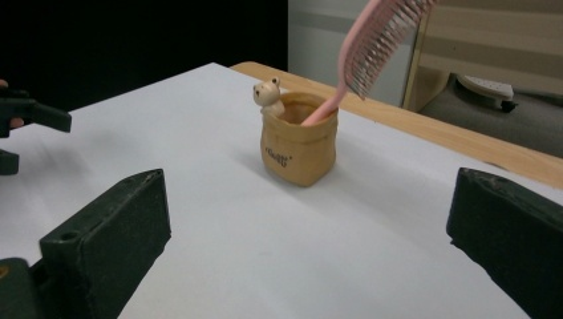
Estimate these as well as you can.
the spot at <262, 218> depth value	0.279 metres
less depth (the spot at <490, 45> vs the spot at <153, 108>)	The spot at <153, 108>
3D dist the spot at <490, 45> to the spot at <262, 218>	1.301 metres
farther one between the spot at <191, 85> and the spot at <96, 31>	The spot at <96, 31>
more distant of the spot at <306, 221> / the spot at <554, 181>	The spot at <554, 181>
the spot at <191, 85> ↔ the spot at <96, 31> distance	0.822 metres
